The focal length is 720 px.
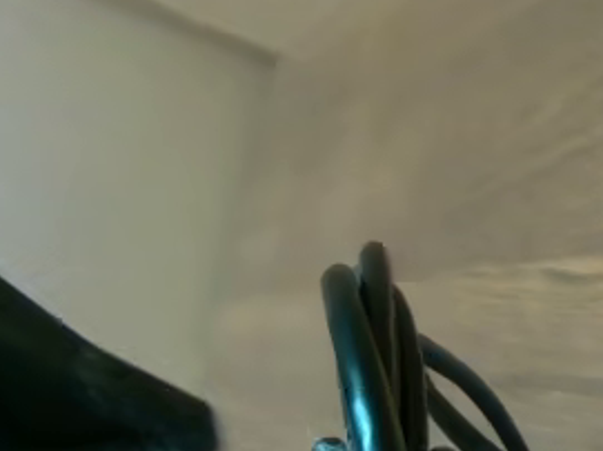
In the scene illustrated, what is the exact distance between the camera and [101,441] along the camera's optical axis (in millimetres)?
179

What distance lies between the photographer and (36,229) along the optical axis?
3.300ft

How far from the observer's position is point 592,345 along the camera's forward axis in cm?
39.0

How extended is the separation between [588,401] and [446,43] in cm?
36.0

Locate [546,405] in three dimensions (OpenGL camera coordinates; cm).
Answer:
(14.5, -10.7, -41.3)

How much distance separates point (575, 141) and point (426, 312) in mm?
183

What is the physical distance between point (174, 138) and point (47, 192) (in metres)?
0.186

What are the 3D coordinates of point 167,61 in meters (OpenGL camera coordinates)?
(-0.189, 0.240, -1.091)

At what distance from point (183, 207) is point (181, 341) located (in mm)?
191

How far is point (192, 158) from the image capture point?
3.591 ft

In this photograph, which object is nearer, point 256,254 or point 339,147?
point 339,147

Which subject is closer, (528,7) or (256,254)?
(528,7)

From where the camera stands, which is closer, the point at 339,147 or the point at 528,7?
the point at 528,7

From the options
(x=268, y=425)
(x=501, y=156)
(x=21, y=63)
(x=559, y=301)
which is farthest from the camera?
(x=21, y=63)

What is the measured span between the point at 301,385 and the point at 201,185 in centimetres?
45.1

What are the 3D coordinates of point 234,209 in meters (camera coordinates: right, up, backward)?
(-0.093, 0.023, -1.091)

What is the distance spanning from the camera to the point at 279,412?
76.8cm

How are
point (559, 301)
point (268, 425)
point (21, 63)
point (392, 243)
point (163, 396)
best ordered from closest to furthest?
point (163, 396) < point (559, 301) < point (392, 243) < point (268, 425) < point (21, 63)

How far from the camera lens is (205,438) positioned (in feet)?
0.553

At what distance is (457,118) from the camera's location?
0.582 metres

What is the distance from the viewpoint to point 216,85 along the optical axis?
111.8 cm

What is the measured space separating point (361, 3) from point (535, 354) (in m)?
0.535

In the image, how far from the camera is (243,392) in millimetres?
877
